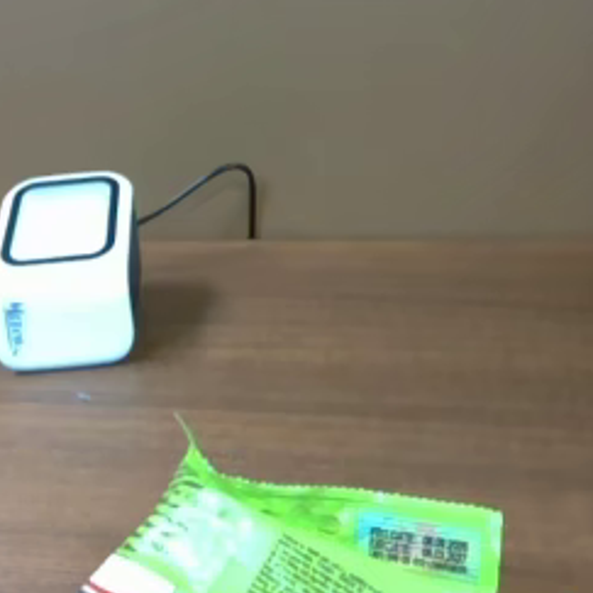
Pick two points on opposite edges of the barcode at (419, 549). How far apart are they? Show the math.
True size ≈ 3.0 cm
Opposite edges: (369, 541), (466, 558)
Size in the image = √((466 − 369)² + (558 − 541)²) = 98 px
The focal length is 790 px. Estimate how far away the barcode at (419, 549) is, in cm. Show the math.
Distance = focal length × true size / size in the image = 790 × 3.0 / 98 = 24.2 cm
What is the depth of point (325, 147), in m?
0.605
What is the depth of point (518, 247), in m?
0.599
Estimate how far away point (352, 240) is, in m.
0.633
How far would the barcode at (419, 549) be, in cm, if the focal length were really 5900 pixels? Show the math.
Distance = focal length × true size / size in the image = 5900 × 3.0 / 98 = 180.6 cm
